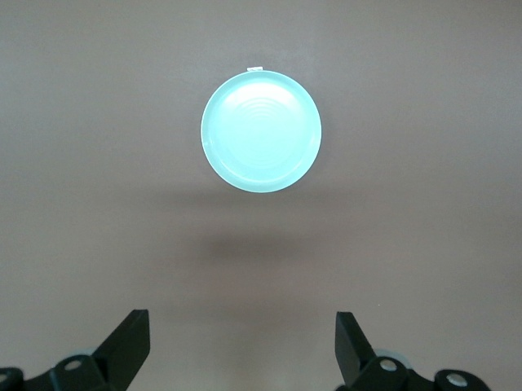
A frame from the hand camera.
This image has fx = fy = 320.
Robot, how far up or down in your own frame do you need to shift to line up with the plate near [262, 121]? Give it in inches.
I'd say 6.0 inches up.
What is the projected distance from the fingertips to the plate near [262, 121] along the approach direction? Give it in inches.
Around 13.6 inches forward.
how far left or right do the fingers have to go to be in line with the plate near [262, 121]
Give it in inches.
It's 0.3 inches to the right.
